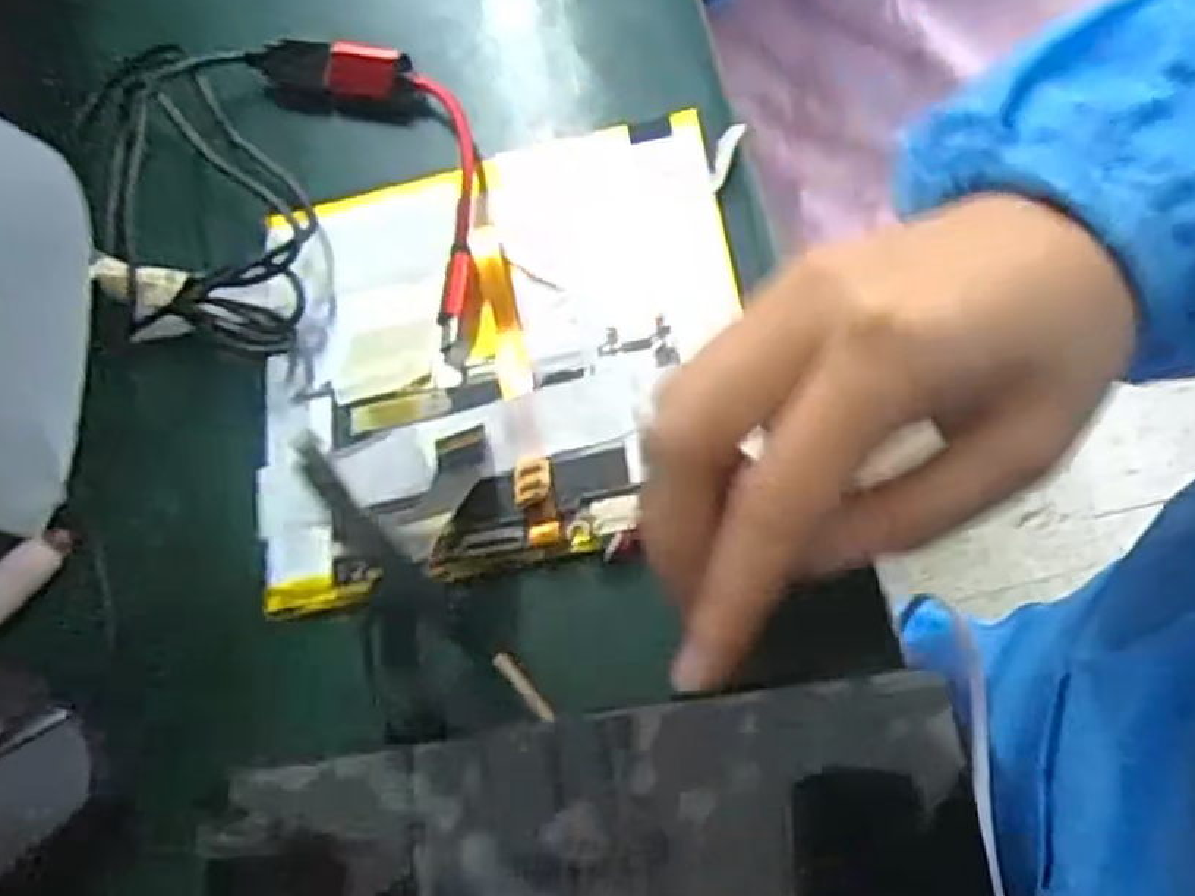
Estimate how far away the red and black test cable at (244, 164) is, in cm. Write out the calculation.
Edge pixels: (99, 204), (487, 204)
Physical size ≈ 11.3 cm
Size in pixels = 487 - 99 = 388 px
Focal length ≈ 1090 px
Distance from the camera = focal length × physical size / size in pixels = 1090 × 11.3 / 388 = 31.7 cm
